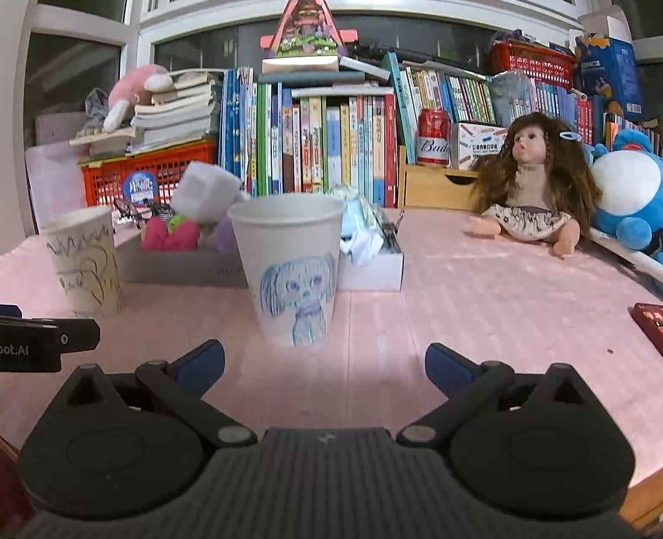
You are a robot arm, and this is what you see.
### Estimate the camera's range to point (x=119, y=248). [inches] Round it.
Looks like 11 in.

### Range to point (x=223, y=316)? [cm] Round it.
Depth: 24 cm.

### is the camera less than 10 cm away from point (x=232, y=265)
Nope.

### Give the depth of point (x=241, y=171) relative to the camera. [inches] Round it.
Somewhere near 23 in.

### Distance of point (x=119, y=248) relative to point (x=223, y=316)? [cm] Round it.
Just about 16 cm.

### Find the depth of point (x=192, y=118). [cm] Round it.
It's 52 cm away.

